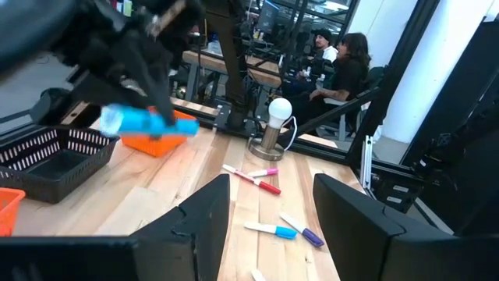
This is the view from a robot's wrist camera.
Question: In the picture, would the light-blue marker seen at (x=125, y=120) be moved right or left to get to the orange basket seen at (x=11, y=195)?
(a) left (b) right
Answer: (a) left

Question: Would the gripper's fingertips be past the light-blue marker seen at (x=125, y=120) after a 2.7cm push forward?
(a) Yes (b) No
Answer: (b) No

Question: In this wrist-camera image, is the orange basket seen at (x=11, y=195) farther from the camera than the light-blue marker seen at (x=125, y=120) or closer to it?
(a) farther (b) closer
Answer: (a) farther

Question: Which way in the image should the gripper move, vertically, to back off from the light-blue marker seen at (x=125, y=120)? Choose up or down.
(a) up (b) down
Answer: (b) down

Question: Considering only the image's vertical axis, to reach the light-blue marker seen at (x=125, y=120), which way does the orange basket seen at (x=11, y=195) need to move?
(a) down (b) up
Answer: (b) up

